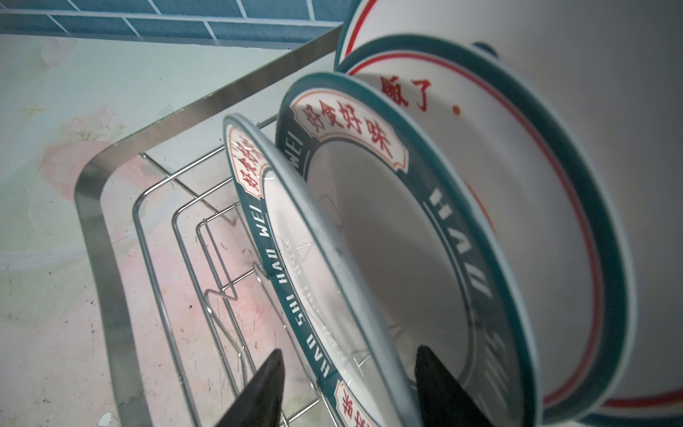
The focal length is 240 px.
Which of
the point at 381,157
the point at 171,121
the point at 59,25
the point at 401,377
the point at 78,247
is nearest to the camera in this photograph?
the point at 401,377

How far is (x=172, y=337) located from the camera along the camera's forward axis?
224 mm

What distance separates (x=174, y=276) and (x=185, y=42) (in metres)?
0.30

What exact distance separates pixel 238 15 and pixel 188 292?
1.089ft

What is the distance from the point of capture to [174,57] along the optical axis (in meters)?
0.32

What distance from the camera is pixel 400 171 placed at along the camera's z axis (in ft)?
0.26

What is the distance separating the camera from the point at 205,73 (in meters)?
0.31

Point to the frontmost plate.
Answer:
[295,236]

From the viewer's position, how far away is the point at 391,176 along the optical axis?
0.09 m

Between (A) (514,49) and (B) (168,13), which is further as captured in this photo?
(B) (168,13)

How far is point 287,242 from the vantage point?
169 millimetres

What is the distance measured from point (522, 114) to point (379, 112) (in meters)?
0.04

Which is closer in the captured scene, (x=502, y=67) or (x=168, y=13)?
(x=502, y=67)

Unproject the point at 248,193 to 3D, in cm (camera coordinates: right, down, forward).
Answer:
(-6.8, -1.9, 16.4)

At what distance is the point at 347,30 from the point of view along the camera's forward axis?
11.0 centimetres

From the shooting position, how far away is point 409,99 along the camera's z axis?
91mm

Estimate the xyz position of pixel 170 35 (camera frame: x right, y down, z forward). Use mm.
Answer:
(-262, -262, 356)

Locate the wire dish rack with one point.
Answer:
[96, 222]

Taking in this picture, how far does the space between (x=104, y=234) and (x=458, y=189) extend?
0.625 feet
